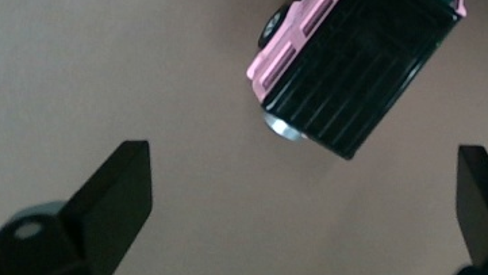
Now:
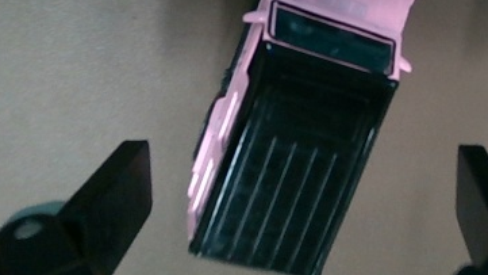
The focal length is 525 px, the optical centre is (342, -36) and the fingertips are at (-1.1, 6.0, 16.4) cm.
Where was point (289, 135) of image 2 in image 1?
[368, 32]
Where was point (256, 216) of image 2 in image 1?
[323, 90]
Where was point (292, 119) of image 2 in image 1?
[375, 20]
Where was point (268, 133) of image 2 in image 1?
[353, 25]
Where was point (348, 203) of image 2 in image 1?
[387, 109]
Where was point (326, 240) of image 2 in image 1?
[367, 130]
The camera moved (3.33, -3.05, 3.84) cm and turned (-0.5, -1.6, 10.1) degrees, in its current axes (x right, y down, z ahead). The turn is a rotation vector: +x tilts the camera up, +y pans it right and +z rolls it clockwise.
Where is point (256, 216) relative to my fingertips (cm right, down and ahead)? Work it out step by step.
Match in image 1: (323, 90)
Lens distortion: small
With the camera's turn undone = (323, 90) rotated by (0.5, 1.6, -10.1) degrees = (360, 85)
Parallax in y = 85 - 216 = -131 px
Pixels from centre = 85 - (-36) = 121 px
Depth = (focal length * move down - pixels from centre * move ahead) / parallax = (525 * (-3.05) - 121 * 3.84) / (-131) = (-1601.25 - 464.64) / (-131) = -2065.89 / (-131) = 15.8 cm
Right of the camera = (x - centre x) * depth / focal length = (256 - 342) * 15.8 / 525 = -2.6 cm
Down from the camera = (y - centre y) * depth / focal length = (216 - (-36)) * 15.8 / 525 = 7.6 cm
Offset = (right, down, depth) - fingertips = (-2.6, 7.6, 15.8) - (-1.1, 6.0, 16.4) = (-1.5, 1.6, -0.6) cm
Between the fingers? maybe
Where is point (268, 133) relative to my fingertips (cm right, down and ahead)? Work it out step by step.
Match in image 1: (353, 25)
Lens distortion: small
With the camera's turn undone = (353, 25) rotated by (0.5, 1.6, -10.1) degrees = (378, 16)
Parallax in y = 16 - 133 = -117 px
Pixels from centre = 16 - (-36) = 52 px
Depth = (focal length * move down - pixels from centre * move ahead) / parallax = (525 * (-3.05) - 52 * 3.84) / (-117) = (-1601.25 - 199.68) / (-117) = -1800.93 / (-117) = 15.4 cm
Right of the camera = (x - centre x) * depth / focal length = (268 - 342) * 15.4 / 525 = -2.2 cm
Down from the camera = (y - centre y) * depth / focal length = (133 - (-36)) * 15.4 / 525 = 5.0 cm
Offset = (right, down, depth) - fingertips = (-2.2, 5.0, 15.4) - (-1.1, 6.0, 16.4) = (-1.1, -1.0, -1.0) cm
Between the fingers? maybe
